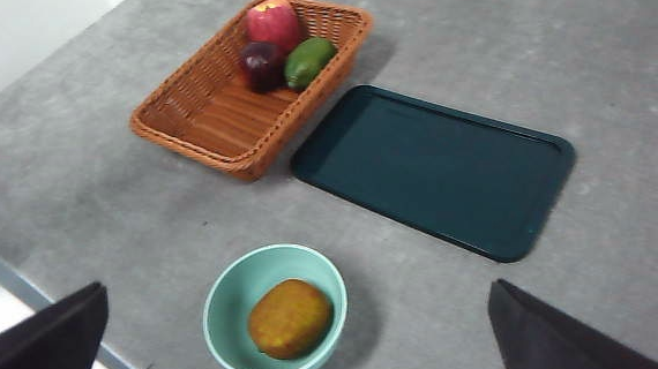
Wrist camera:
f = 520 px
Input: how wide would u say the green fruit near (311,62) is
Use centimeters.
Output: 4.4 centimeters
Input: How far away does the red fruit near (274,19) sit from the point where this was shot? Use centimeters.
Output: 66.9 centimeters
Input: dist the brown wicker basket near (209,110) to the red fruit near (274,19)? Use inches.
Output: 5.7 inches
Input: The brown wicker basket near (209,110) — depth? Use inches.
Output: 26.7 inches
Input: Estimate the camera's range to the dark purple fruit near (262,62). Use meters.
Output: 0.636 meters
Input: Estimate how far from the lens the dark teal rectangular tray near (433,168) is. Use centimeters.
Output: 55.2 centimeters
